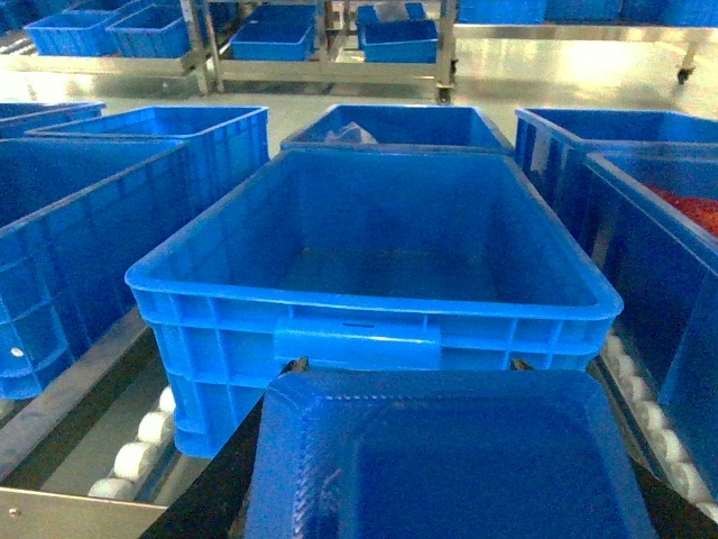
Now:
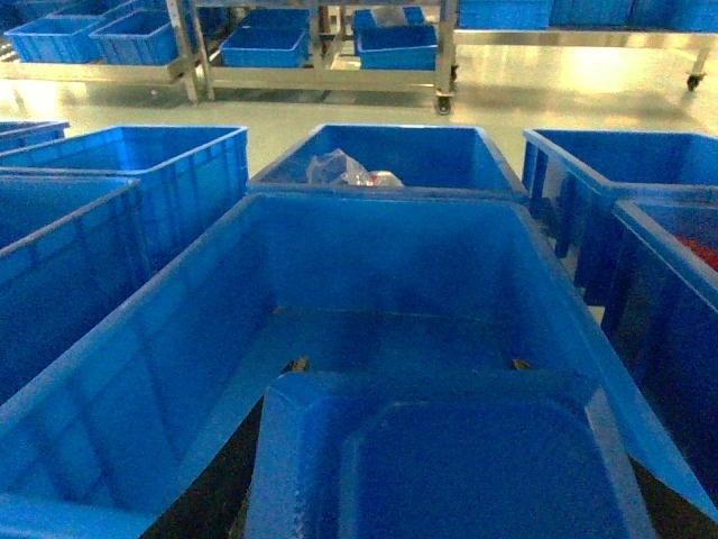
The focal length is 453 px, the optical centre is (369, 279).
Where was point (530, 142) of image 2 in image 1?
[520, 118]
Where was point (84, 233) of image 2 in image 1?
[152, 177]
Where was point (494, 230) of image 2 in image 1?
[486, 178]
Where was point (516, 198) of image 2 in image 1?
[506, 152]
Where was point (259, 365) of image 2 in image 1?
[294, 287]
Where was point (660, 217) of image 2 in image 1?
[622, 165]
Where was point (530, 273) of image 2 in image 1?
[513, 201]
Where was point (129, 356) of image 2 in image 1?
[216, 244]
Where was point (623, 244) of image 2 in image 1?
[592, 188]
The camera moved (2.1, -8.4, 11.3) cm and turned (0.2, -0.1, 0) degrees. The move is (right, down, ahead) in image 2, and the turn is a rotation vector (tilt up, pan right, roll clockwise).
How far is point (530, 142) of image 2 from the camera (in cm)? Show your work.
Match in image 1: (520, 118)
Lens distortion: small
Without the rotation = (520, 118) rotated by (-0.2, 0.1, 0) degrees = (521, 120)
Parallax in y = 120 - 142 = -22 px
Pixels from centre = 120 - 279 = -159 px
Depth = (focal length × move down - pixels from centre × move ahead) / parallax = (453 × (-8.4) - (-159) × 11.3) / (-22) = (-3805.2 - (-1796.7)) / (-22) = -2008.5 / (-22) = 91.3 cm
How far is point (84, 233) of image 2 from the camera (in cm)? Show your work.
Match in image 1: (152, 177)
Lens distortion: small
Without the rotation = (152, 177) rotated by (-0.2, 0.1, 0) degrees = (153, 179)
Parallax in x = 153 - 84 = 69 px
Pixels from centre = 153 - 369 = -216 px
Depth = (focal length × move right - pixels from centre × move ahead) / parallax = (453 × 2.1 - (-216) × 11.3) / 69 = (951.3 - (-2440.8)) / 69 = 3392.1 / 69 = 49.2 cm
